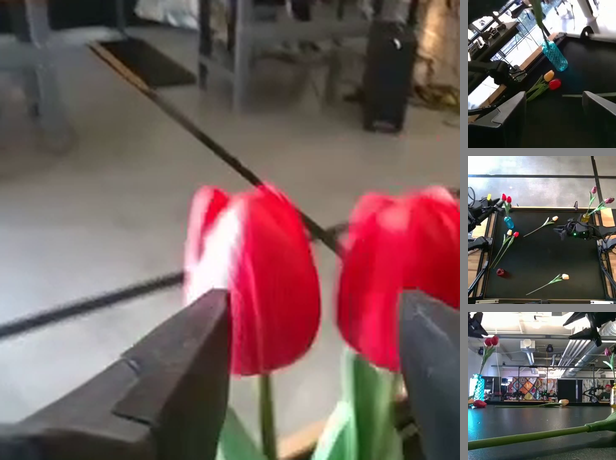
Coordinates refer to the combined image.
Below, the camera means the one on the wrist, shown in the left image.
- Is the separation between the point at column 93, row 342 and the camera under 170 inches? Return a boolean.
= True
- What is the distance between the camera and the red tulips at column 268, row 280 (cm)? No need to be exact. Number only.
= 14
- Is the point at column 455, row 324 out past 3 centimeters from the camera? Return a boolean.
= True
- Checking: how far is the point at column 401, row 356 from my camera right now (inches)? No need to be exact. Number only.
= 4
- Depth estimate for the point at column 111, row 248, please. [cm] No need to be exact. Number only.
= 229
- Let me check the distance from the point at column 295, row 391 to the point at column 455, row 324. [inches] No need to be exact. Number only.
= 64
